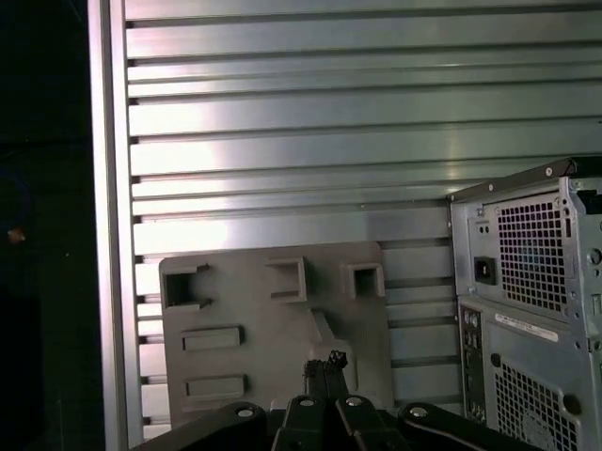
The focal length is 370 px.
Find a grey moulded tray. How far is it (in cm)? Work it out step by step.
Pixel: (274, 320)
Edges: (165, 339), (388, 324)
Size in the image = √((388 - 165)² + (339 - 324)²) = 224 px
True size ≈ 21.8 cm
Distance from the camera = focal length × true size / size in the image = 370 × 21.8 / 224 = 36.0 cm
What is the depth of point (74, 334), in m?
1.155
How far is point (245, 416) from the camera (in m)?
0.107
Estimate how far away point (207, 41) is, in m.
0.376
